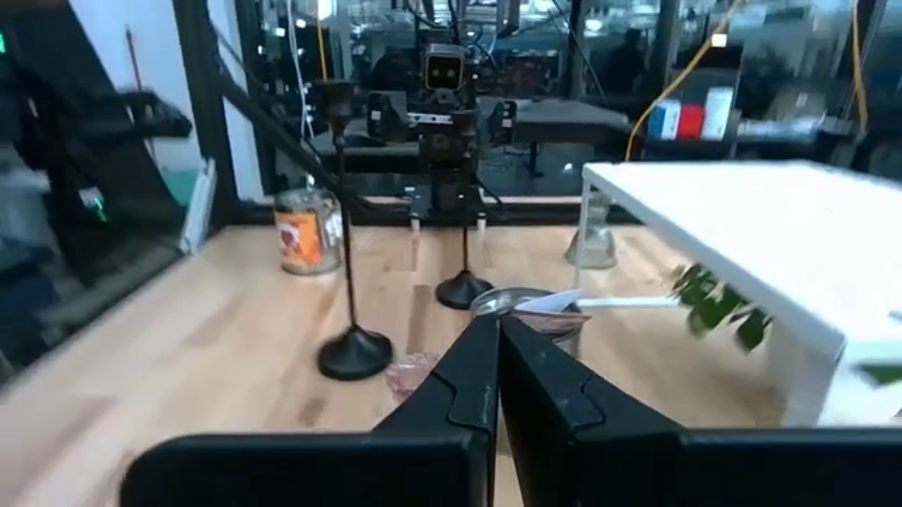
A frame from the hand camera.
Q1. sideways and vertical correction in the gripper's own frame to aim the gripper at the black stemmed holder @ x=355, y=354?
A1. 10.0 centimeters to the left; 16.3 centimeters down

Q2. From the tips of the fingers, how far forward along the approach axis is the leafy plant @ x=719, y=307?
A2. 22.3 centimeters

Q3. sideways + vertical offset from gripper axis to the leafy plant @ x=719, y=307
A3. 19.2 centimeters to the right; 10.8 centimeters down

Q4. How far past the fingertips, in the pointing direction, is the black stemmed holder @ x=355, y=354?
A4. 24.2 centimeters

